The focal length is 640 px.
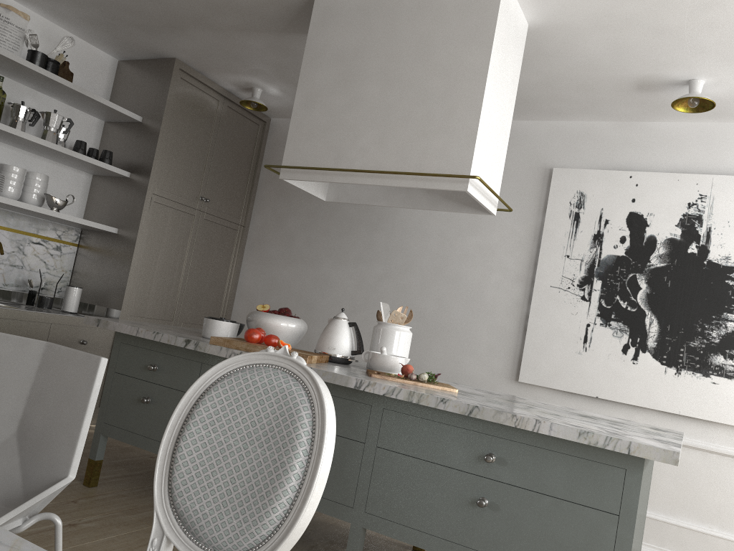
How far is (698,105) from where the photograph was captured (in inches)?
125

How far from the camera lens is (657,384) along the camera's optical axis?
11.3 feet

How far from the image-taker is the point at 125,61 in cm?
430

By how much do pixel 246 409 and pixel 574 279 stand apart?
9.65 ft

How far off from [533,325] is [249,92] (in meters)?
2.53

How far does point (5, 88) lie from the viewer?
3.69 m

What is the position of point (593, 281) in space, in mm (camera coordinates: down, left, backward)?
(35, -1313, -3679)

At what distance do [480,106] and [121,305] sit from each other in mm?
2606

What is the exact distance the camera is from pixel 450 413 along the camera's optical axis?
2067 millimetres

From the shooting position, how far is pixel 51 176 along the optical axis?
401 cm

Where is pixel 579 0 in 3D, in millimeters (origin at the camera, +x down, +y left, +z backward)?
(-1132, -875, -2617)

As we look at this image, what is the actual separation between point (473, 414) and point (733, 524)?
7.12 feet

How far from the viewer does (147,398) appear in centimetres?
266

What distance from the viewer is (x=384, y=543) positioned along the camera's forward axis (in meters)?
2.73

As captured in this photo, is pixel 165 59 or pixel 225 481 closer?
pixel 225 481

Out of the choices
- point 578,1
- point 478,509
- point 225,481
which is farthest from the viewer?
point 578,1

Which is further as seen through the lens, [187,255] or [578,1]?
[187,255]

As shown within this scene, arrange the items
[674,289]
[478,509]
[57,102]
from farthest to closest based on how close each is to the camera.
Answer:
[57,102] > [674,289] > [478,509]

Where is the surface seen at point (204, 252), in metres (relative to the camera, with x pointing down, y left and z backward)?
(-0.17, 1.17, -4.58)

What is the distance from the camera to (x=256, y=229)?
4.90m

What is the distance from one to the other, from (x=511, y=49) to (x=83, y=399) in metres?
2.23

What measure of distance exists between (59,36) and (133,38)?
48 centimetres

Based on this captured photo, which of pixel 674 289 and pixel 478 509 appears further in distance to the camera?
pixel 674 289
